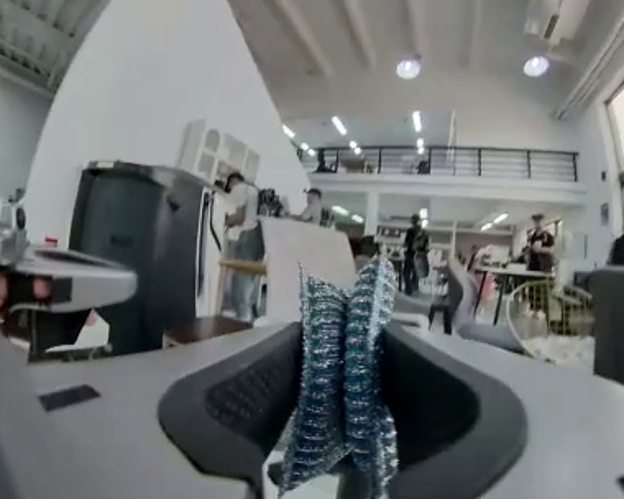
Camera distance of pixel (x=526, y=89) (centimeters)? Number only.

364.4

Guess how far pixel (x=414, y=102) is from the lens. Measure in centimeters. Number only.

489.3

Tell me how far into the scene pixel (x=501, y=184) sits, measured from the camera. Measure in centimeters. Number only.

426.4

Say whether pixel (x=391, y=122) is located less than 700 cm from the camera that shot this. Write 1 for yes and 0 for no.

1

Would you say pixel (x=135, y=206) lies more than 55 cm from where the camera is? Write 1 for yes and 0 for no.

1

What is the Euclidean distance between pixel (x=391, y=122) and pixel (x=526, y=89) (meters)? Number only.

3.463

